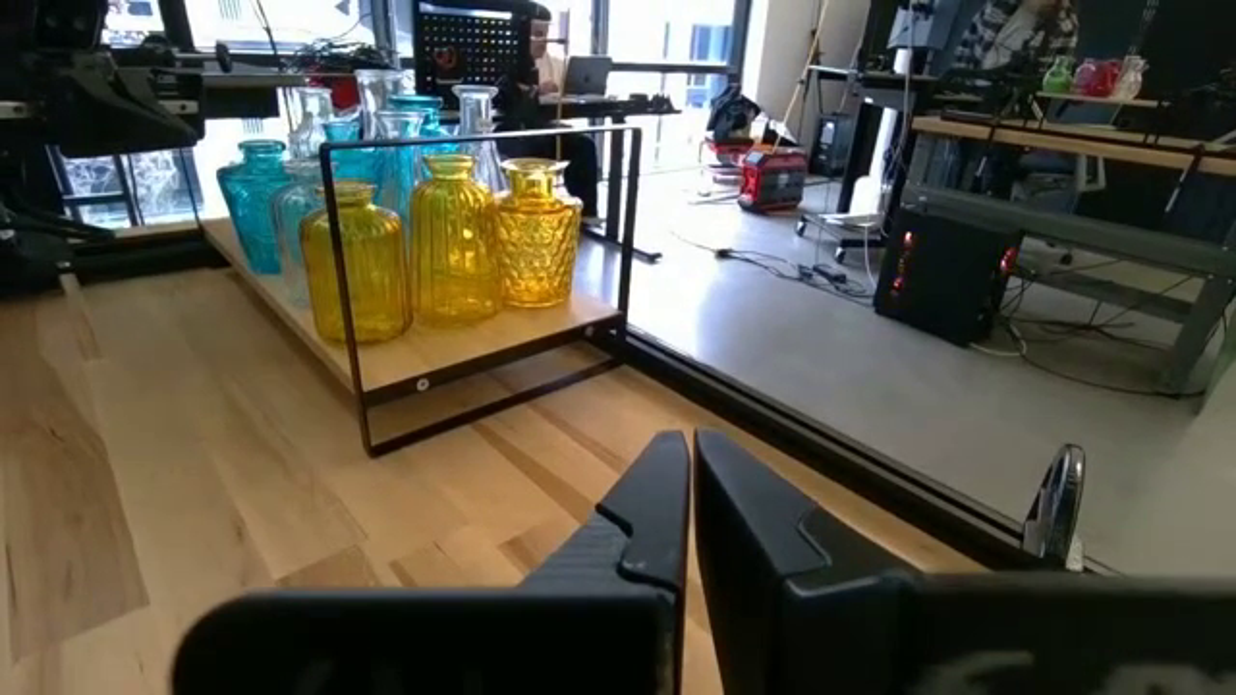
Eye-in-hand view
Input: Relative to the blue vase near (252, 180), is steering to the left a move away from or toward it?
Output: toward
Input: Suppose I rotate this shot 90° counterclockwise to make it portrait. Will the yellow vase near (456, 292) sit higher or lower in the frame than the blue vase near (252, 180)?
Output: higher
